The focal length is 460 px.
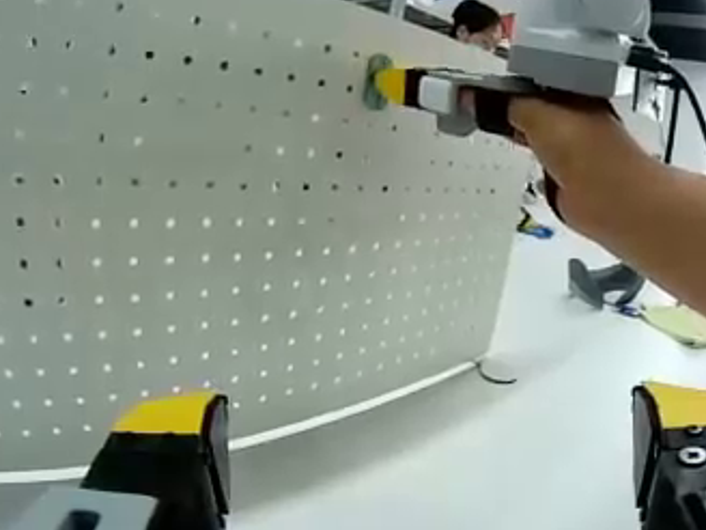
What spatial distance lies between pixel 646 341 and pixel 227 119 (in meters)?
0.720

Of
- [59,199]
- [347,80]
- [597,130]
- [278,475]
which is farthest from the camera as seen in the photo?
[278,475]

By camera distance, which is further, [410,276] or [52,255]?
[410,276]

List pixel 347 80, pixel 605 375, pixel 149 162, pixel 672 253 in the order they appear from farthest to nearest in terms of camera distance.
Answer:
pixel 605 375 > pixel 347 80 > pixel 149 162 > pixel 672 253

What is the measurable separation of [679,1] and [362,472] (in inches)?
204.99

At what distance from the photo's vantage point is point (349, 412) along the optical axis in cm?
44.9

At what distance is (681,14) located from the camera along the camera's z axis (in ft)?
11.325

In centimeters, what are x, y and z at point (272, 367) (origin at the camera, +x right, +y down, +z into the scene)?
(-6.9, 8.7, 37.3)

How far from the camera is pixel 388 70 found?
316 millimetres

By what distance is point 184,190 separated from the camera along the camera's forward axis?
281mm

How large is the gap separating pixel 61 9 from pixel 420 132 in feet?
0.996

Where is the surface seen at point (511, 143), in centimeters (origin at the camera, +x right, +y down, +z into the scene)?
(17.4, -13.3, 46.9)

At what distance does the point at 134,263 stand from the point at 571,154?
27.1cm

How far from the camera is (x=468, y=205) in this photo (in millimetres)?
456

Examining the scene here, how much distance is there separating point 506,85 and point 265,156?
168 mm

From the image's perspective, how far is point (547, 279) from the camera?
0.950 m

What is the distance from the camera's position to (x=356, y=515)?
32.0 centimetres

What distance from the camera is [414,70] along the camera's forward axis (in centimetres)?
28.9

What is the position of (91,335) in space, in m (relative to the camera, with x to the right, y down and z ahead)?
(-0.178, 0.054, 0.272)

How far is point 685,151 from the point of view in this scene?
4151 millimetres

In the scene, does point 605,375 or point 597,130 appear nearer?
point 597,130

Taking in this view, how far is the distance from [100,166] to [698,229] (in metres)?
0.325

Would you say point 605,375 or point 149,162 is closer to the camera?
point 149,162
